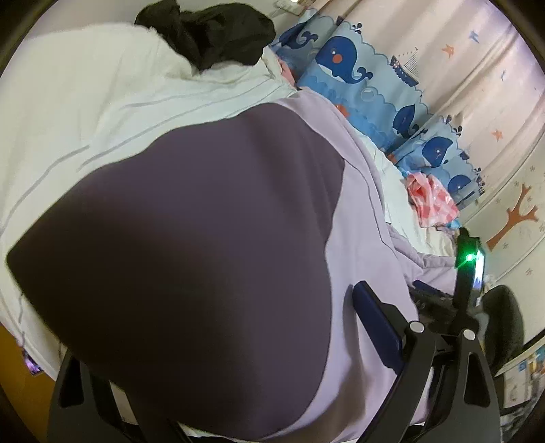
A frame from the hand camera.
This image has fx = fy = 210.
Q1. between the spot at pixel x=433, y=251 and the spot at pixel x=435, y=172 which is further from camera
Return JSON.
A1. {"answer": "spot at pixel x=435, y=172"}

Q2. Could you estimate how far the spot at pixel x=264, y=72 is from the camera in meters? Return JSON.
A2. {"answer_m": 0.682}

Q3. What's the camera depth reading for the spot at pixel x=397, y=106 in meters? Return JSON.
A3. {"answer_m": 0.847}

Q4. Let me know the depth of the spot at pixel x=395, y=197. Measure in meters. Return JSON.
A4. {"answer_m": 0.724}

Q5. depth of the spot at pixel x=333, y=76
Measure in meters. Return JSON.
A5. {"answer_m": 0.806}

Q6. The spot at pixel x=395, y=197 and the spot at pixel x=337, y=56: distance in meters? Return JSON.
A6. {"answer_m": 0.726}

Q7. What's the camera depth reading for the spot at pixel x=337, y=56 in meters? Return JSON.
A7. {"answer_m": 0.725}

